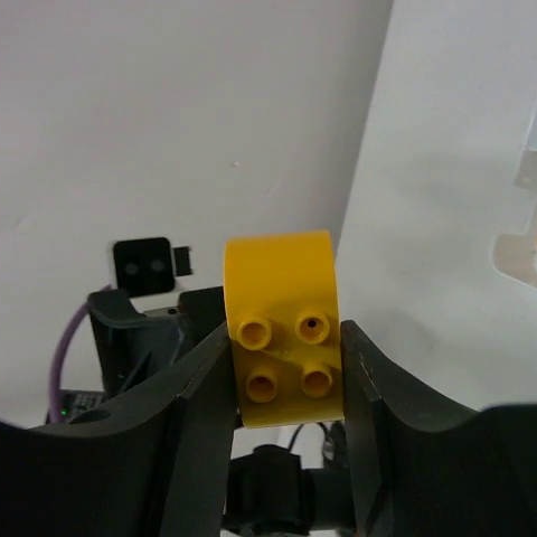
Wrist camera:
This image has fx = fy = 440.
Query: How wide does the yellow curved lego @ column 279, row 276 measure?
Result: That'd be about 3.1 centimeters.
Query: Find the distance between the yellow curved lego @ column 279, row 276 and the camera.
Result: It's roughly 12.4 centimeters from the lens.
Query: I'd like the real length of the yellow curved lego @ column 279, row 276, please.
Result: I make the yellow curved lego @ column 279, row 276 about 5.6 centimeters.
